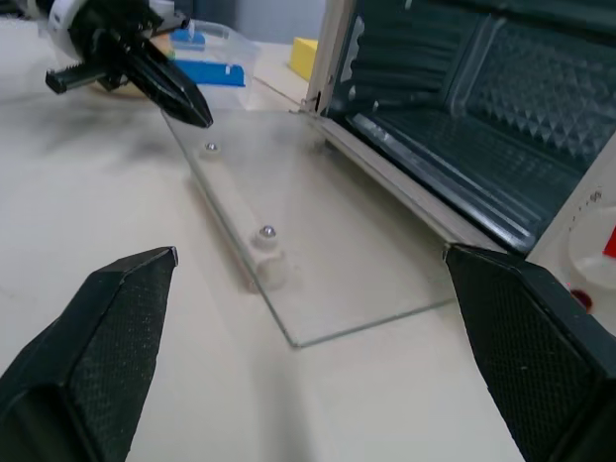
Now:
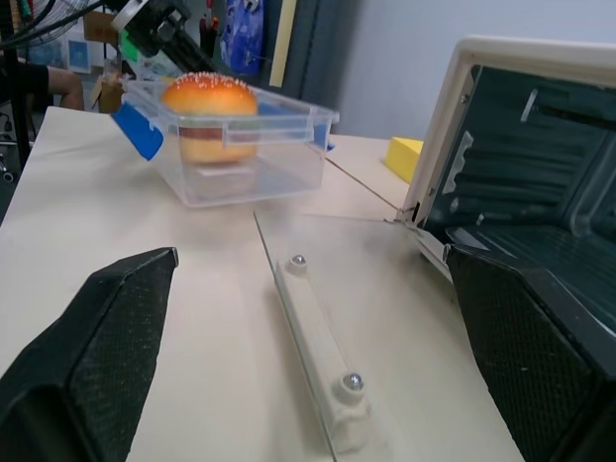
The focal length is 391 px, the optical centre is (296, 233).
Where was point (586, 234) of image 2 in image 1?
[463, 116]
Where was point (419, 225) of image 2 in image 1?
[322, 114]
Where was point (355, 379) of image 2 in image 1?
[268, 230]
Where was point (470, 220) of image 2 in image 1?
[367, 107]
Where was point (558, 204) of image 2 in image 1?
[440, 90]
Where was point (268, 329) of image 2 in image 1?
[191, 210]
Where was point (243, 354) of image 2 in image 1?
[170, 231]
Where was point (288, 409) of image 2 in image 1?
[217, 266]
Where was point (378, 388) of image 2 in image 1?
[293, 244]
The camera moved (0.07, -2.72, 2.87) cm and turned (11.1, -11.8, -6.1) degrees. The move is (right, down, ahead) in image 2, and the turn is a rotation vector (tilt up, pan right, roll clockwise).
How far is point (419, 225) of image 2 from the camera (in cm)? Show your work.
Match in image 1: (322, 114)
Lens distortion: small
Corrected for the turn = (322, 114) rotated by (-11.1, 11.8, 6.1) degrees = (411, 198)
Disparity in y = 198 - 225 = -27 px
Pixels from centre = 198 - 233 = -35 px
Depth = (focal length * move down - pixels from centre * move ahead) / disparity = (391 * (-2.72) - (-35) * 2.87) / (-27) = (-1063.52 - (-100.45)) / (-27) = -963.07 / (-27) = 35.7 cm
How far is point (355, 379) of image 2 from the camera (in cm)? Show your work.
Match in image 1: (268, 230)
Lens distortion: small
Corrected for the turn = (268, 230) rotated by (-11.1, 11.8, 6.1) degrees = (346, 308)
Disparity in y = 308 - 379 = -71 px
Pixels from centre = 308 - 233 = 75 px
Depth = (focal length * move down - pixels from centre * move ahead) / disparity = (391 * (-2.72) - 75 * 2.87) / (-71) = (-1063.52 - 215.25) / (-71) = -1278.77 / (-71) = 18.0 cm
